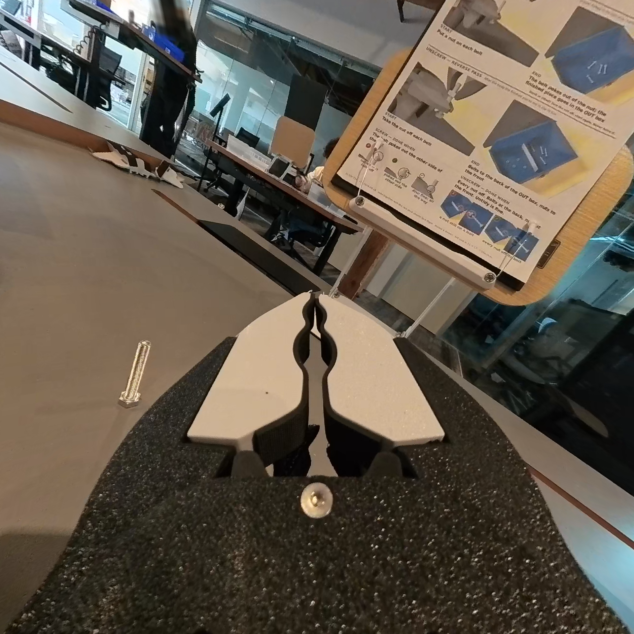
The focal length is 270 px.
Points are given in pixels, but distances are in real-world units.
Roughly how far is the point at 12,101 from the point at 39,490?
0.661 metres

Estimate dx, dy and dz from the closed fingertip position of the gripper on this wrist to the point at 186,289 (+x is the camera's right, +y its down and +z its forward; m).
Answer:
(-0.141, -0.020, 0.145)

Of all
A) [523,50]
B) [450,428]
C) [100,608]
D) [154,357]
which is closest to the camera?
[100,608]

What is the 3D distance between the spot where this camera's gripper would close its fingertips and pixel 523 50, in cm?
45.9

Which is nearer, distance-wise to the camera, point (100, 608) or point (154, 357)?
point (100, 608)

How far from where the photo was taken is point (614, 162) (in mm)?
322

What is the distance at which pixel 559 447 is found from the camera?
44.6 centimetres

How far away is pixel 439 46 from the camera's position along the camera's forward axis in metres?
0.349

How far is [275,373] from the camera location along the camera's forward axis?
0.263 feet

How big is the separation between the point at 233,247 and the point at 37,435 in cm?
40.0

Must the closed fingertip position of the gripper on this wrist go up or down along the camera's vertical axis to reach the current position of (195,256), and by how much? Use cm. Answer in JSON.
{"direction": "up", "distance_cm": 7.4}

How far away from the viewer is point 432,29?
0.349 m

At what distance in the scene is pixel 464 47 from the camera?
345 mm

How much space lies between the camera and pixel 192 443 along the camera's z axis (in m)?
0.062

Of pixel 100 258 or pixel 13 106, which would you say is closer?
pixel 100 258

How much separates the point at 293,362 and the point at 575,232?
42.9cm

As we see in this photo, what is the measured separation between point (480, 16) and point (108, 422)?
58.1 centimetres

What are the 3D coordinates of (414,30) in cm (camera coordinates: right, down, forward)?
(114.2, -334.8, 311.3)

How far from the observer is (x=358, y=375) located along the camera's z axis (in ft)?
0.262

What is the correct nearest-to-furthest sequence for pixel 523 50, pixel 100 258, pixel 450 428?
pixel 450 428
pixel 100 258
pixel 523 50

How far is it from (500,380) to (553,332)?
42.27 inches

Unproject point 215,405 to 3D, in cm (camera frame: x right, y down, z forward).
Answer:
(-2.7, 2.3, 7.0)

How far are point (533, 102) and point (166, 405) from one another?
50.3 cm

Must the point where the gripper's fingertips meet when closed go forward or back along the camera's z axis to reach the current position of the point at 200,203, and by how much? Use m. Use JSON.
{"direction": "forward", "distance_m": 0.477}

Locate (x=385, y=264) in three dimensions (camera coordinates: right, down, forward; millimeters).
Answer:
(942, -732, 3675)

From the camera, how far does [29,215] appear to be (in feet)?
0.850

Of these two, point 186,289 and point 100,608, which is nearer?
point 100,608
